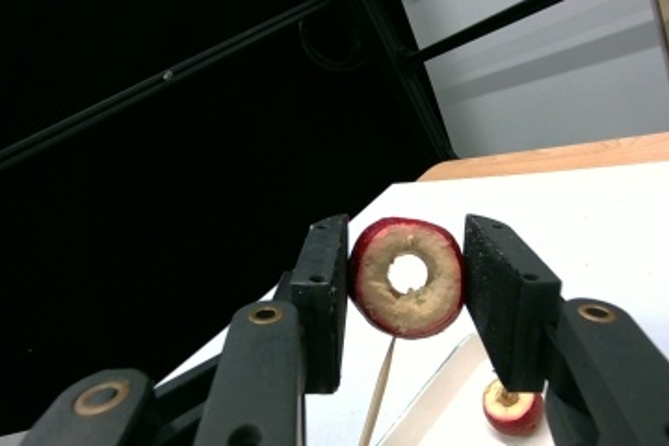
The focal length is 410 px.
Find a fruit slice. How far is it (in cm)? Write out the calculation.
Position in the image: (511, 407)
Endpoints: (483, 400), (539, 419)
Size in the image = sqrt((539 - 483)**2 + (419 - 400)**2) = 59 px
True size ~ 2.7 cm
Depth = focal length * true size / size in the image = 410 * 2.7 / 59 = 18.8 cm
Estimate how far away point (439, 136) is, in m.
1.418
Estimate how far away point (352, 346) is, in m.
0.342
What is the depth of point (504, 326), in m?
0.079
